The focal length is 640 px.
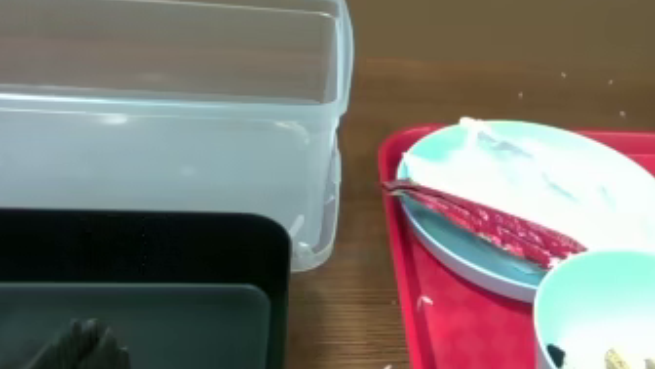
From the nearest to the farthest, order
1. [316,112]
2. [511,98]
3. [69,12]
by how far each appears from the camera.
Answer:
[316,112] < [69,12] < [511,98]

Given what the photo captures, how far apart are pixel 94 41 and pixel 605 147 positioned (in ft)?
1.225

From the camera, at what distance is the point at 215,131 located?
30.7 cm

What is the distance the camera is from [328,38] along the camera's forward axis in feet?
1.467

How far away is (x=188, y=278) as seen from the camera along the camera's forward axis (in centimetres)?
35.1

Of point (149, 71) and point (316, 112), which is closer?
point (316, 112)

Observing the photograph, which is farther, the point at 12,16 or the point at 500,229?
the point at 12,16

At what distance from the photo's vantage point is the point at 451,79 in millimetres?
584

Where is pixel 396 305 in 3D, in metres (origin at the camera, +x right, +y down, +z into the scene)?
(0.038, 0.065, 0.347)

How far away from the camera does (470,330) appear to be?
1.077 feet

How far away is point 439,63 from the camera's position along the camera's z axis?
608mm

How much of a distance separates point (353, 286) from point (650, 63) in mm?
455

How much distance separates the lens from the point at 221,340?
0.323 metres

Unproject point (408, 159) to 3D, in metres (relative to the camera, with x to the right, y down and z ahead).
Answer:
(0.055, -0.017, 0.419)

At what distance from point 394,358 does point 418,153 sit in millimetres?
160

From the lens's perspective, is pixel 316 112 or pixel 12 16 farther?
pixel 12 16

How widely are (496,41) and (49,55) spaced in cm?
38.8

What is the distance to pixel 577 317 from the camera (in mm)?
309

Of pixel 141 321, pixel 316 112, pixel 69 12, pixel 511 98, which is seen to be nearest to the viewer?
pixel 316 112

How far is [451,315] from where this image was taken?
33.7 centimetres

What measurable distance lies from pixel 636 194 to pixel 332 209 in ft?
0.679

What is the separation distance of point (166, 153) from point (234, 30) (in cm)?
17.1

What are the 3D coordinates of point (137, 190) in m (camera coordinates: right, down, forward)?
(-0.091, 0.002, 0.331)
